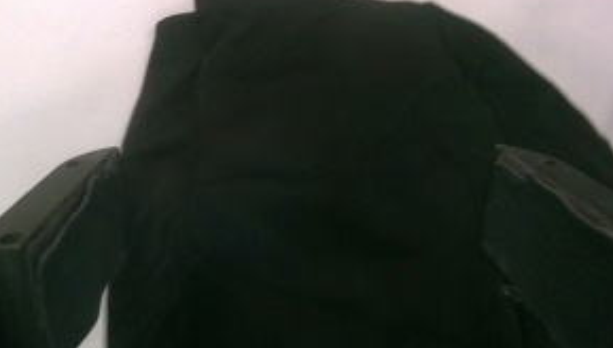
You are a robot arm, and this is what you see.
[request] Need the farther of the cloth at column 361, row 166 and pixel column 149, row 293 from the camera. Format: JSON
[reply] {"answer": "cloth at column 361, row 166"}
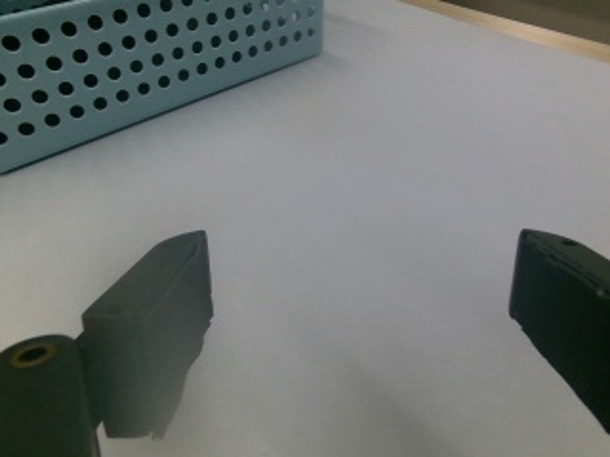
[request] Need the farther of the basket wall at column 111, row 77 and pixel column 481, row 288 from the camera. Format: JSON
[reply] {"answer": "basket wall at column 111, row 77"}
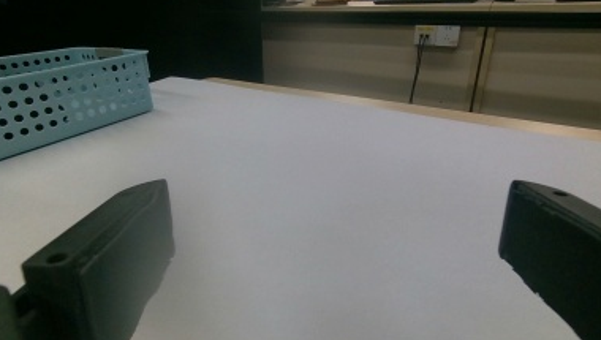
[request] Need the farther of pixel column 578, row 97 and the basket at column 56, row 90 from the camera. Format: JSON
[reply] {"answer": "pixel column 578, row 97"}
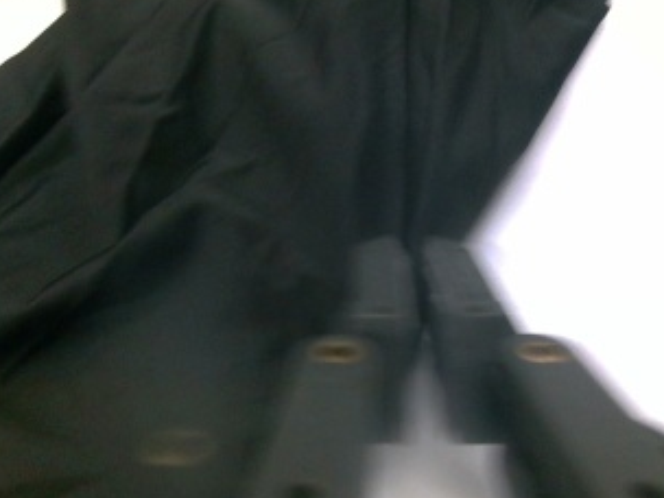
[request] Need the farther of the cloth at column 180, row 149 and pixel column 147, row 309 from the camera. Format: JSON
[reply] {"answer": "cloth at column 180, row 149"}
